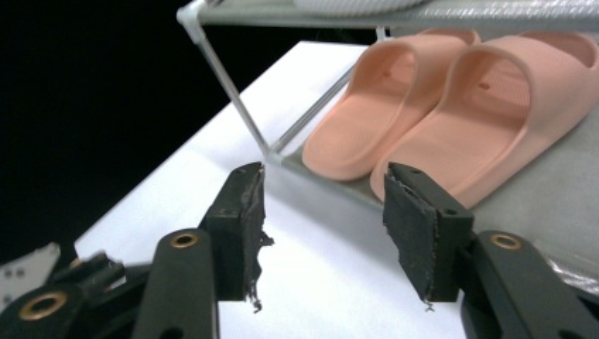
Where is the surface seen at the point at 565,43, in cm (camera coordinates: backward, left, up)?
(-28.5, -24.9, 11.8)

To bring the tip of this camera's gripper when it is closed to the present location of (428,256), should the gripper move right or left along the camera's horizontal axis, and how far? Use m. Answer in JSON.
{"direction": "right", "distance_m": 0.023}

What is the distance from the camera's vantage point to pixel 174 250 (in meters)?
0.066

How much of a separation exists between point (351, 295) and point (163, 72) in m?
0.934

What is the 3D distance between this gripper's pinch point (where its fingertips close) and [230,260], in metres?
0.048

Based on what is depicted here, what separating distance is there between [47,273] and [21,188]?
2.564ft

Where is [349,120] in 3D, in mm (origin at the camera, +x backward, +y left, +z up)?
(-332, -55, 52)

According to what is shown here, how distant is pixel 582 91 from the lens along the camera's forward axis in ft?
0.834

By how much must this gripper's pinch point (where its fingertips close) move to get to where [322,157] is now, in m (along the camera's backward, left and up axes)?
(-0.201, -0.016, 0.018)

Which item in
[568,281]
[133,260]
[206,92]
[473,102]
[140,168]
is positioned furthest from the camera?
[206,92]

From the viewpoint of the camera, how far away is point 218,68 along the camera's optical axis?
0.308m

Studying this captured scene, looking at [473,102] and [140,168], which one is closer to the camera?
[473,102]

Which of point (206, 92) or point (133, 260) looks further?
point (206, 92)

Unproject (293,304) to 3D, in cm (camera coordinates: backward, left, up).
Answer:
(-26.0, 0.5, -11.5)

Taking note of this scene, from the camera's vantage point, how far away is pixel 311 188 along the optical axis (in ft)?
1.102

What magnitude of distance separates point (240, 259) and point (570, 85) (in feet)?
0.998

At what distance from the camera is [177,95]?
1003 millimetres

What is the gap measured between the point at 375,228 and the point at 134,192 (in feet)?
1.183

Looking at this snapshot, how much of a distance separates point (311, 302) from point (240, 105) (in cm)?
21.5

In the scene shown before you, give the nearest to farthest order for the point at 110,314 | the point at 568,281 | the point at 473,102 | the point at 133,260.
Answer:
the point at 110,314 < the point at 568,281 < the point at 473,102 < the point at 133,260

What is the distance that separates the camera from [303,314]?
0.252 metres

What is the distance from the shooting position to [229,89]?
1.067 feet

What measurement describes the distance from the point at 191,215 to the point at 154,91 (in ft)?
2.364

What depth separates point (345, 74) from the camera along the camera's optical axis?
45.3 centimetres

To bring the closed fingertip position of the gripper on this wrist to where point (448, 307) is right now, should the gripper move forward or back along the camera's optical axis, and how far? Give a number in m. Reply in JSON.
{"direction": "forward", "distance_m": 0.106}

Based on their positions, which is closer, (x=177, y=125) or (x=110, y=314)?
(x=110, y=314)

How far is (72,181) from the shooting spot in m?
0.876
